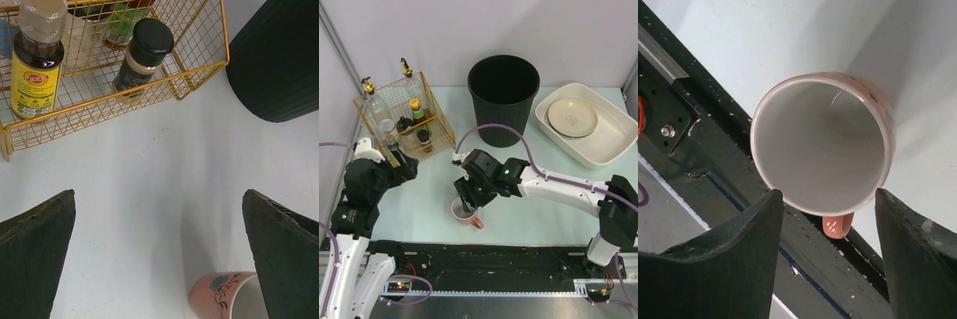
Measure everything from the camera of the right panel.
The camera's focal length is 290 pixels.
Compute the lateral displacement of the mug at (821, 143) from the center of the fingertips.
0.6cm left
In the direction the gripper is pointing, how far off is the mug at (821, 143)?
Options: 32.4cm | 19.9cm | 7.5cm | 12.2cm
7.5cm
